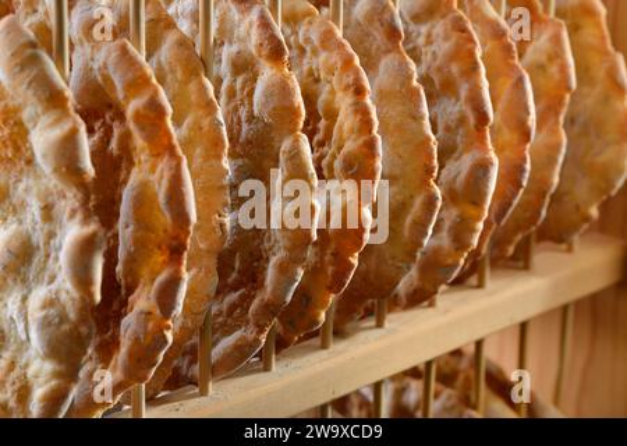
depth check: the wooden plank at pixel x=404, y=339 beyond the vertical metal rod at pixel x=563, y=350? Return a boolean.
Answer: false
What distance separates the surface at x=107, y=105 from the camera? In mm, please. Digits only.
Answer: 908
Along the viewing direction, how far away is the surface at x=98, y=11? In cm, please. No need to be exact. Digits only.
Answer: 90
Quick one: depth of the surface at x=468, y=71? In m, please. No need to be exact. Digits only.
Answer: 1.02
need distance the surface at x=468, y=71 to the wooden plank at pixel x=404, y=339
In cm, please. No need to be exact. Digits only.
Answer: 17
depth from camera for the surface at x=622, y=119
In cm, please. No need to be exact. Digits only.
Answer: 118
